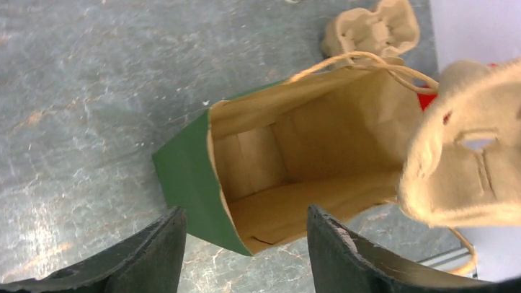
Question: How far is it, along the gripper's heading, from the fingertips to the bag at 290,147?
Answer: 27.4 cm along the approach axis.

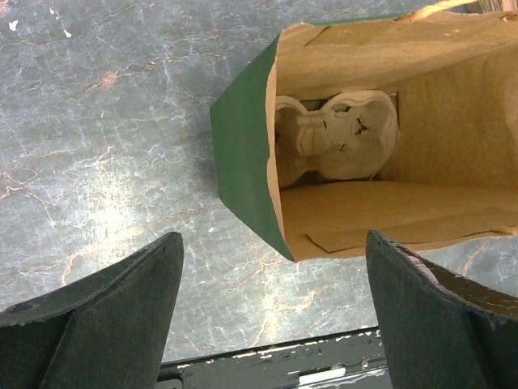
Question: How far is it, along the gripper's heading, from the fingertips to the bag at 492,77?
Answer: 18.0 cm along the approach axis.

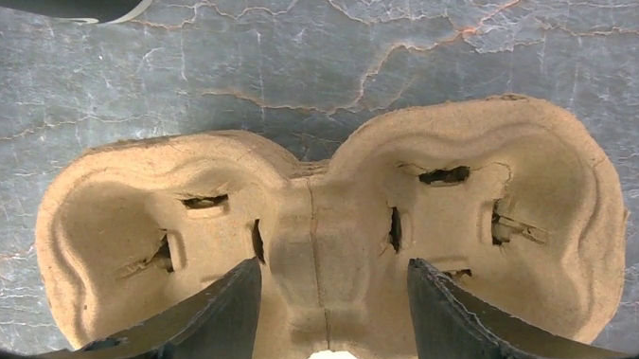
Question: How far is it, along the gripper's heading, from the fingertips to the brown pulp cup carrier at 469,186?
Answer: 4.4 cm along the approach axis.

